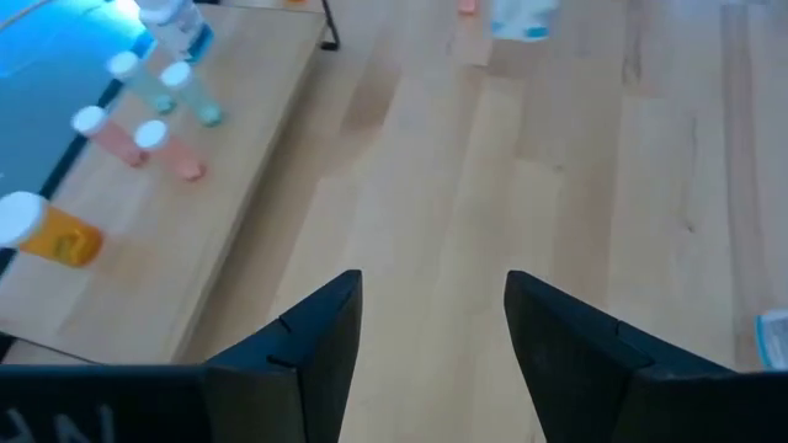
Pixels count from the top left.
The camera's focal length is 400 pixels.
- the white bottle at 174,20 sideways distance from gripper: Left by 0.236m
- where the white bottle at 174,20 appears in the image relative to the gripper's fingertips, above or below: Above
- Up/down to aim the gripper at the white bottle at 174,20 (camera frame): Up
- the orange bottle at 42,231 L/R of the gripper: Left
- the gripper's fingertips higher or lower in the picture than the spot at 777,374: Higher
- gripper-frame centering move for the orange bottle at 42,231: Left by 0.291m, down by 0.055m
